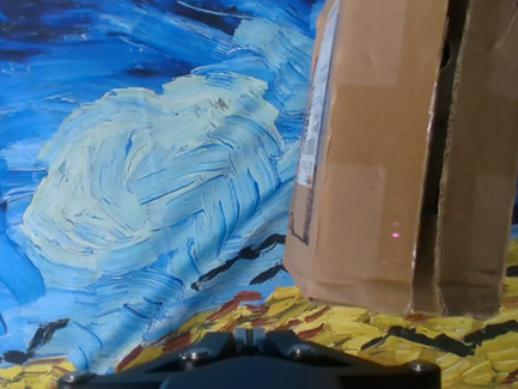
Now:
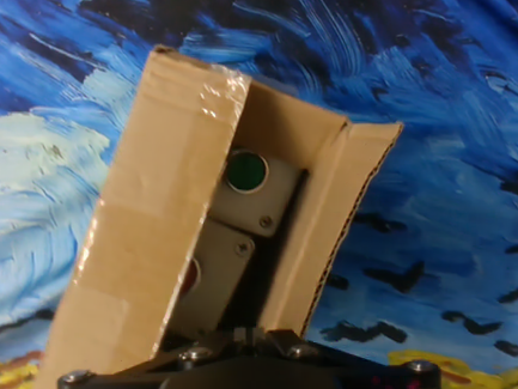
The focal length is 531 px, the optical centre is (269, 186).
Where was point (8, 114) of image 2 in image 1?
[173, 79]
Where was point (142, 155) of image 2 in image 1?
[366, 34]
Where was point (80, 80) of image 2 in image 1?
[231, 34]
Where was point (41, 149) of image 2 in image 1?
[208, 104]
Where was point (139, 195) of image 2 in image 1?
[371, 71]
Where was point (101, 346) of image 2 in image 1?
[367, 214]
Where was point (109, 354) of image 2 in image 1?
[377, 219]
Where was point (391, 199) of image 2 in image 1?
out of view
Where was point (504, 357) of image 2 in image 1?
out of view
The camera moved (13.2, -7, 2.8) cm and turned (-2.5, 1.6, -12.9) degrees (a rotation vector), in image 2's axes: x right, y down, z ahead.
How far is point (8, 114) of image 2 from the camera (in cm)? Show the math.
Match in image 1: (173, 79)
Lens distortion: small
Without the rotation = (173, 79) rotated by (2.5, -1.6, 12.9) degrees = (186, 33)
Disparity in x = 186 − 8 = 178 px
Pixels from centre = 186 − 269 = -83 px
Depth = (focal length × move right − pixels from centre × move ahead) / disparity = (531 × 13.2 − (-83) × 2.8) / 178 = (7009.2 − (-232.4)) / 178 = 7241.6 / 178 = 40.7 cm
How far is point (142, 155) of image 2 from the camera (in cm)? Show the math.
Match in image 1: (366, 34)
Lens distortion: small
Without the rotation = (366, 34) rotated by (2.5, -1.6, 12.9) degrees = (386, 34)
Disparity in x = 386 − 142 = 244 px
Pixels from centre = 386 − 269 = 117 px
Depth = (focal length × move right − pixels from centre × move ahead) / disparity = (531 × 13.2 − 117 × 2.8) / 244 = (7009.2 − 327.6) / 244 = 6681.6 / 244 = 27.4 cm
